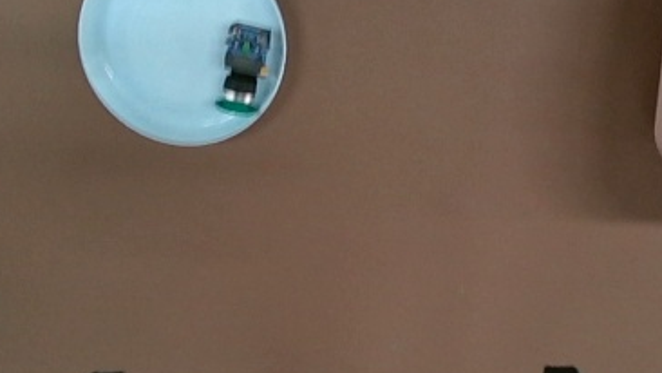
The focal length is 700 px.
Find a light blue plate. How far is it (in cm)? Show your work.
Position in the image: (158, 8)
Edge pixels: (80, 40), (284, 40)
Apparent size = 284 − 80 = 204 px
Actual size ≈ 18.2 cm
Distance = focal length × actual size / apparent size = 700 × 18.2 / 204 = 62.5 cm
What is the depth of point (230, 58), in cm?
60.9
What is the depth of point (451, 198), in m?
0.68
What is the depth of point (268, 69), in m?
0.63
